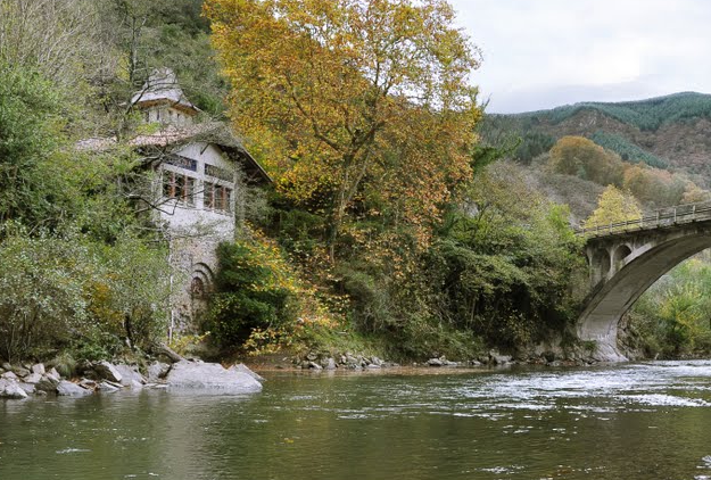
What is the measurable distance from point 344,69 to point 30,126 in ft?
36.1

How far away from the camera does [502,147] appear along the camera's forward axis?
3202 centimetres

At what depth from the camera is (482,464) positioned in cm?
732

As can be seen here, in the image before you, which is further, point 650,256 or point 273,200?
point 650,256

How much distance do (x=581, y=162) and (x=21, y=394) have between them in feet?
217

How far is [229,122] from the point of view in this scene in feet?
98.5

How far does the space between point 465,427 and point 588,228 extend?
32361 mm

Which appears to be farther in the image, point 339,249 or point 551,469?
point 339,249

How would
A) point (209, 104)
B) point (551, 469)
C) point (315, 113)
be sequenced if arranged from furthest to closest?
point (209, 104) > point (315, 113) > point (551, 469)

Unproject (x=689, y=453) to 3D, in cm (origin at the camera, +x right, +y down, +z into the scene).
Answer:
(349, 222, 797)

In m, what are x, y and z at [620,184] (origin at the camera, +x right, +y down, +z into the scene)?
(23.71, -4.92, 69.94)

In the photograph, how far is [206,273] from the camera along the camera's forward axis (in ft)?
81.7

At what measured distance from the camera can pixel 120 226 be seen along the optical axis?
1759 centimetres

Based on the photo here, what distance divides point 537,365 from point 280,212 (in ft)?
36.9

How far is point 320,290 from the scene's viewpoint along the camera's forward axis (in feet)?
82.7

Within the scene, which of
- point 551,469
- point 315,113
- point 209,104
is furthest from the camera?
point 209,104

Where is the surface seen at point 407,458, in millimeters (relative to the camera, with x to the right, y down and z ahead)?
(512, 2141, 7575)

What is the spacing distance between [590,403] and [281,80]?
14713 mm

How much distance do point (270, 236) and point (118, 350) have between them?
1101 cm

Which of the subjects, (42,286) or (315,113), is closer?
(42,286)

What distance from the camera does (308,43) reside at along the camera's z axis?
2420cm

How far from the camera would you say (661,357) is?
39.2 meters

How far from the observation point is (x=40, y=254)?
45.9 ft
